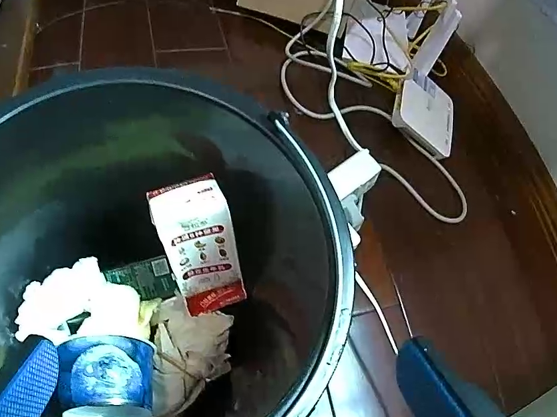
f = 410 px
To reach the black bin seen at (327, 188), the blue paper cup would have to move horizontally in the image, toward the right.
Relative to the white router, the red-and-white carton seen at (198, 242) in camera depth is closer.
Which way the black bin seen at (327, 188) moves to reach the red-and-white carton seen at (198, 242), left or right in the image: left.
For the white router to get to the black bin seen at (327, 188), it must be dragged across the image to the left.
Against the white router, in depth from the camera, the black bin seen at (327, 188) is closer.
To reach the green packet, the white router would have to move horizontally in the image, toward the left.
